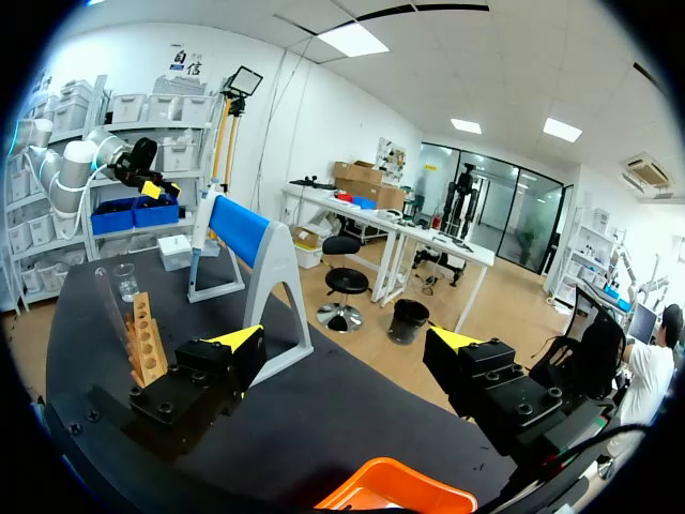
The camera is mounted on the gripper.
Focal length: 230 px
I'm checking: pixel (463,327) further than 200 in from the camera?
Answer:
No
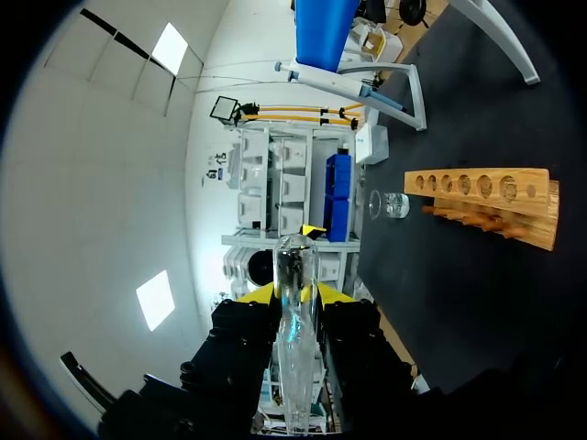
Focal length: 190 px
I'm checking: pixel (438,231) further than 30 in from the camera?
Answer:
No
